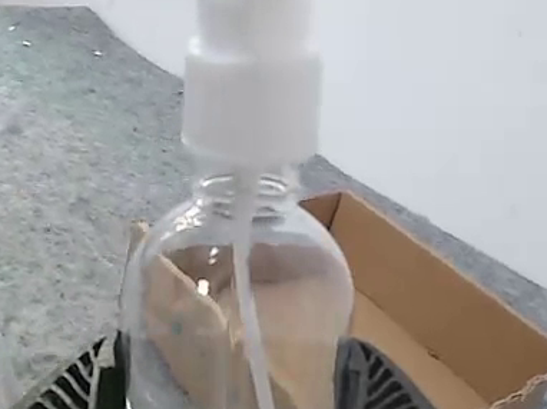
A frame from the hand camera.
Give me the direct distance from pixel (282, 110) to the open box at (446, 322). [inches] Return JSON.
Answer: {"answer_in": 11.6}
In terms of depth, which comes first from the camera: the open box at (446, 322) or pixel (282, 110)? Return JSON.
Answer: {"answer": "pixel (282, 110)"}
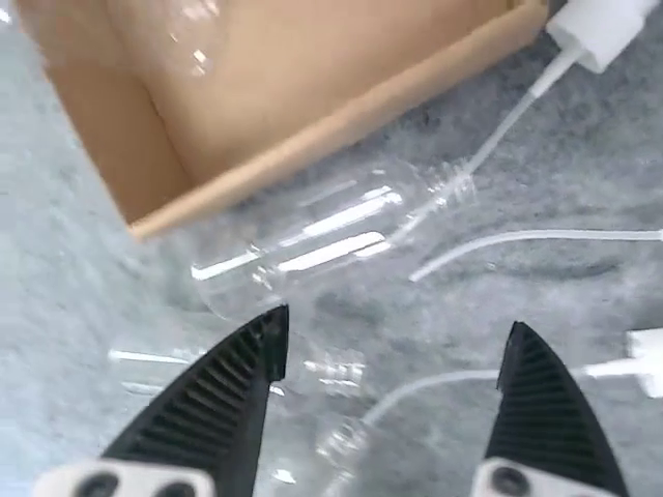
Give me the direct distance from pixel (49, 201) to pixel (233, 274). [inches] Return JSON.
Answer: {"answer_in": 4.7}
In terms of depth, which comes first from the camera: pixel (524, 261) or pixel (233, 274)? Return JSON.
Answer: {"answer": "pixel (524, 261)"}
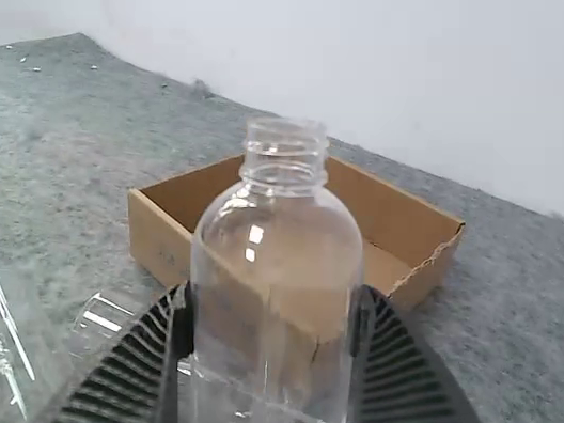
Give me the direct distance from pixel (214, 349) to pixel (103, 130). [inches] Return JSON.
Answer: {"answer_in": 16.4}
In terms of depth, which comes first from the camera: pixel (82, 222) or pixel (100, 9)? Return JSON.
Answer: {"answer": "pixel (82, 222)"}
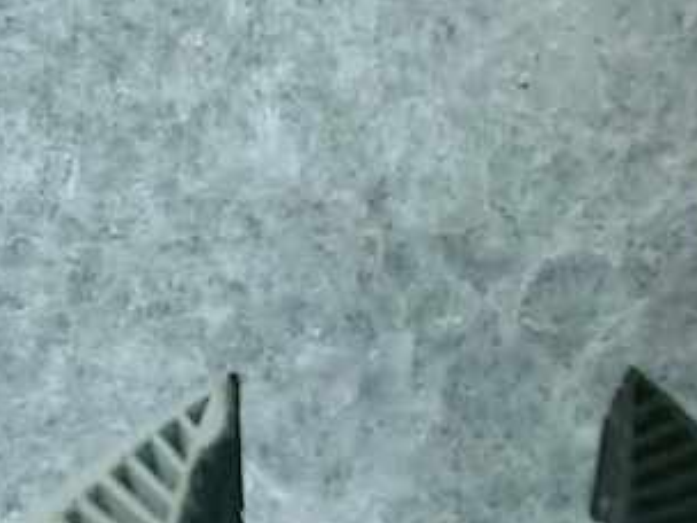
Give me the direct distance from pixel (58, 92) to pixel (60, 469). [inches] Return JSON.
Answer: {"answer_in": 2.3}
